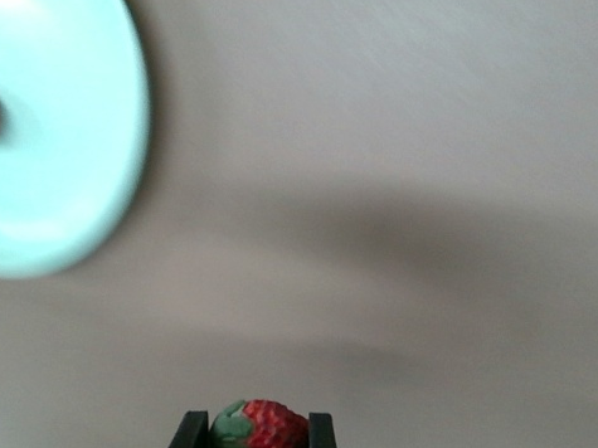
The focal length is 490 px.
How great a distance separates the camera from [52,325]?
0.301 meters

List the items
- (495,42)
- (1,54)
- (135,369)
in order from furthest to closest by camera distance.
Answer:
(135,369), (1,54), (495,42)

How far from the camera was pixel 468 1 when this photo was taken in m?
0.217

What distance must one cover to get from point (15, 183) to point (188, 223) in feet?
0.344

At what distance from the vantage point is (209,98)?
249mm

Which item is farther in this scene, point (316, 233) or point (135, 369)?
point (135, 369)

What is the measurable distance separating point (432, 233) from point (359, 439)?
0.418ft

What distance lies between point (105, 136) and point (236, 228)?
84 mm

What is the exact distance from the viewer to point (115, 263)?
28.1 cm

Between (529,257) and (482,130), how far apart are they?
0.064m

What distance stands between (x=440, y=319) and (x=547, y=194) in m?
0.078

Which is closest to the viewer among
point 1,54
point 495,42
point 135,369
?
point 495,42

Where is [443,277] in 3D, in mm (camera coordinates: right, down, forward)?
(72, 27, 244)

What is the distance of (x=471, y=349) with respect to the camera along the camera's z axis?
249 mm

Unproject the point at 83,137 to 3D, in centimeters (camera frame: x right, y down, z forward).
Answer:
(-11.6, -4.6, 26.2)

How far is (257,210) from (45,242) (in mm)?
121

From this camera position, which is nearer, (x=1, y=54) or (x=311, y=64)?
(x=311, y=64)

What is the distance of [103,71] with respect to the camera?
0.252 metres

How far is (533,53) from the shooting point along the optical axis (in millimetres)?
216

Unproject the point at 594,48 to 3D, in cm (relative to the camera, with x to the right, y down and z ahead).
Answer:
(12.4, -7.3, 21.1)

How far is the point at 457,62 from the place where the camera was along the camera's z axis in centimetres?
22.3

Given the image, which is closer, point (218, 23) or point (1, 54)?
point (218, 23)

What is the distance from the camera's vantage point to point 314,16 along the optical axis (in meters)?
0.231
